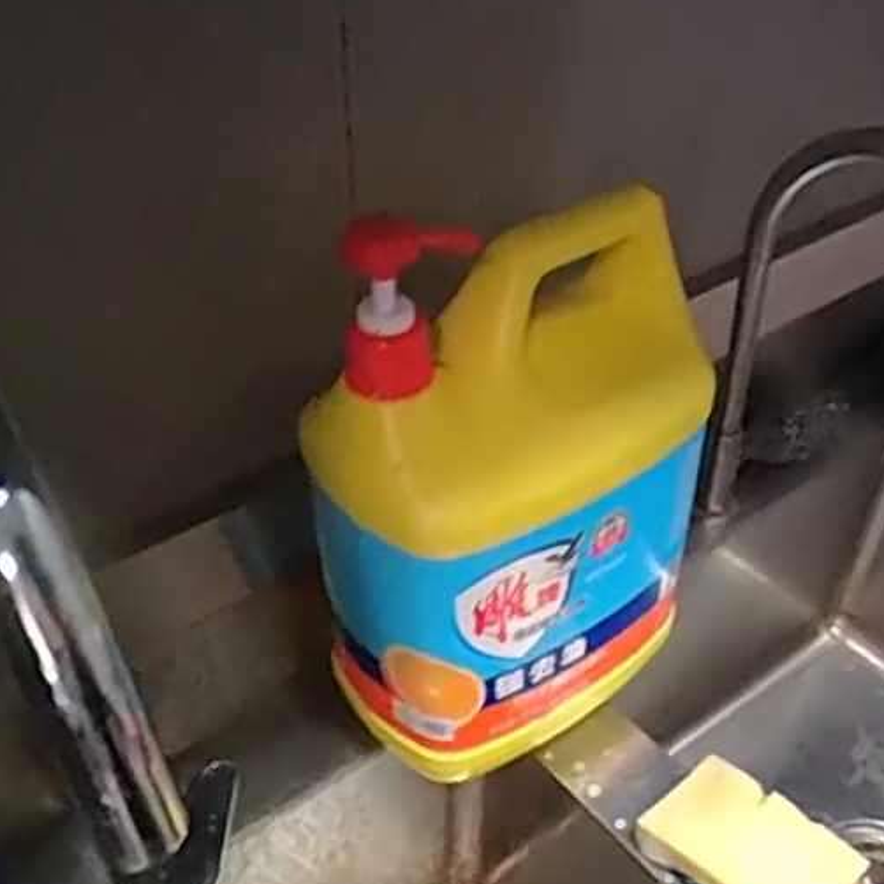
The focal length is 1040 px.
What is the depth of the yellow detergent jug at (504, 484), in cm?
54.0
